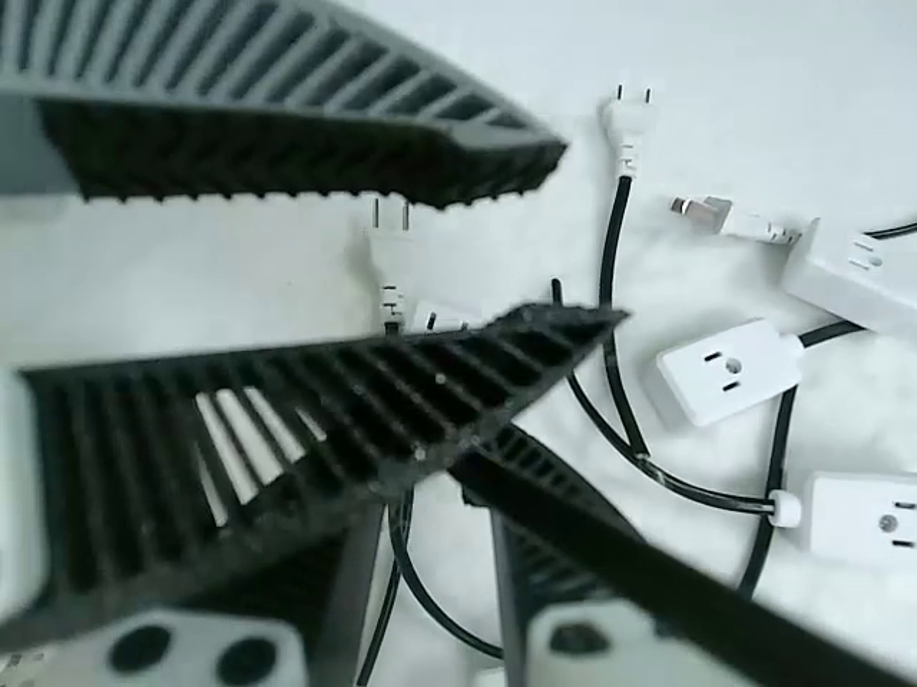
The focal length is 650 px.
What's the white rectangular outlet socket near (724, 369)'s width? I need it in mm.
Looks like 28 mm.
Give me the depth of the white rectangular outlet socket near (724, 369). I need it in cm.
Somewhere near 22.7 cm.
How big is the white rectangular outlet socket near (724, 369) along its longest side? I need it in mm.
57 mm or so.
